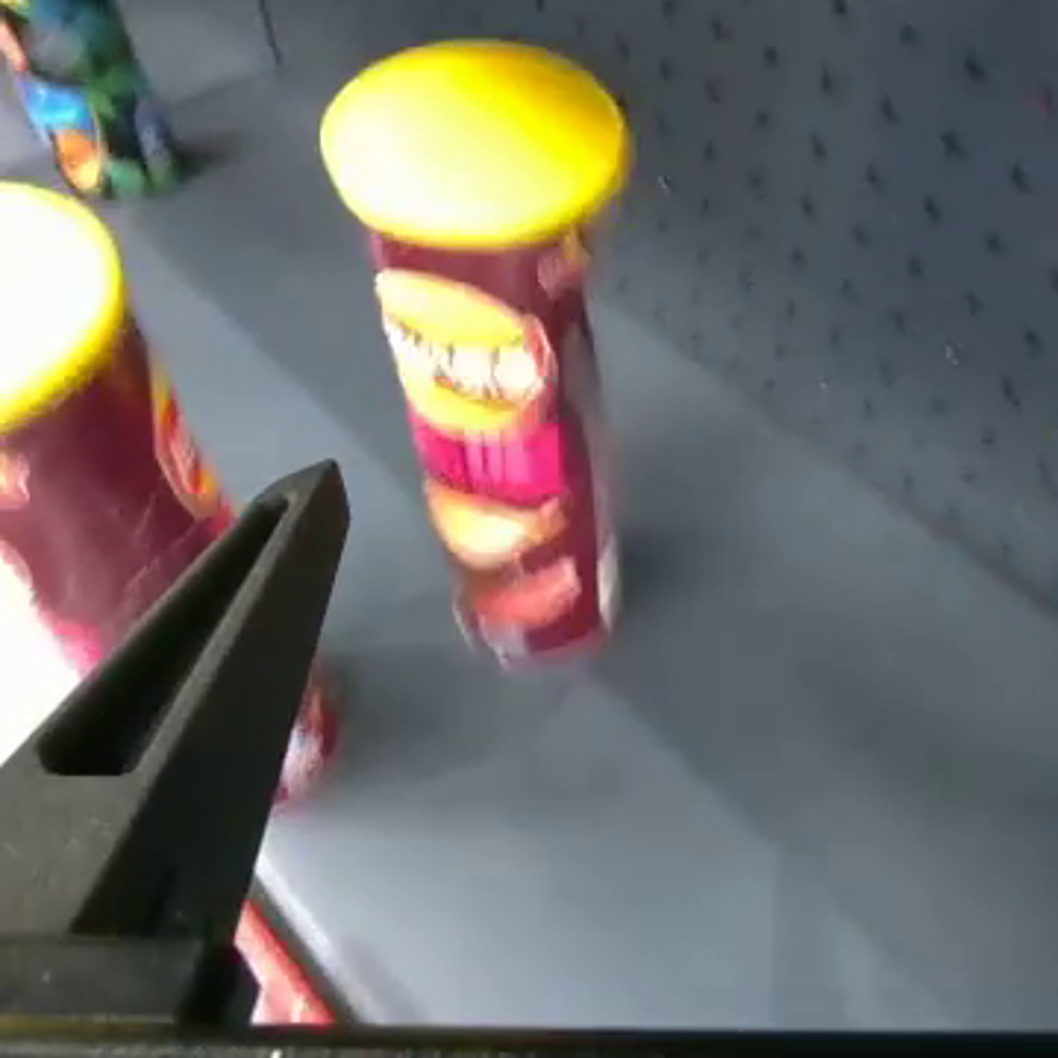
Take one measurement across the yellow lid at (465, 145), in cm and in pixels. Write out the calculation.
Physical size ≈ 7.1 cm
Edges: (321, 145), (627, 145)
Size in the image = 627 − 321 = 306 px
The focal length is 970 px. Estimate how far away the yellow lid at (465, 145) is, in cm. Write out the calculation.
Distance from the camera = focal length × physical size / size in the image = 970 × 7.1 / 306 = 22.5 cm
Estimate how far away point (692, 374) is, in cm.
46.9
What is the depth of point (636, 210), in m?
0.449
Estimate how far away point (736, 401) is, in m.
0.458
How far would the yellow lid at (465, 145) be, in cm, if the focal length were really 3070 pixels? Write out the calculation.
Distance from the camera = focal length × physical size / size in the image = 3070 × 7.1 / 306 = 71.2 cm
